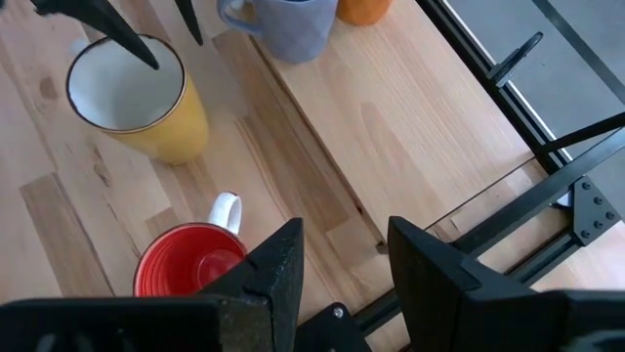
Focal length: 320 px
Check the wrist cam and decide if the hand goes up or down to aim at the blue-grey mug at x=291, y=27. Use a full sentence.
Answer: For pointing at the blue-grey mug at x=291, y=27, the required shift in the wrist image is up.
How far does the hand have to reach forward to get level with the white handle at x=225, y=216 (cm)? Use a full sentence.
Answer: The forward distance from the fingertips along the gripper's axis to the white handle at x=225, y=216 is 13.7 cm.
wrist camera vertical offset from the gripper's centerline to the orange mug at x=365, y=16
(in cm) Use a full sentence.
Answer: Seen from the wrist camera, the orange mug at x=365, y=16 sits off the gripper axis vertically, at 10.0 cm up.
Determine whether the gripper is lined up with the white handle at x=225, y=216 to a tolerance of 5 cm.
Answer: No.
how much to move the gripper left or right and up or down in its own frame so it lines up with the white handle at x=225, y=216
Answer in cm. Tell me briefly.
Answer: Go 8.8 cm left and 6.7 cm down.
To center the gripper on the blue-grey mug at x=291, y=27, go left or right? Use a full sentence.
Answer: Relative to my fingers, the blue-grey mug at x=291, y=27 is on my left.
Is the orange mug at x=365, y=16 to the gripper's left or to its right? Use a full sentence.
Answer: Measured against the claw, the orange mug at x=365, y=16 lies right.
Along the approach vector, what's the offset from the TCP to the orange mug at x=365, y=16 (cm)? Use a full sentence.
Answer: Projected onto the approach axis, the distance from the fingertips to the orange mug at x=365, y=16 comes to 29.8 cm.
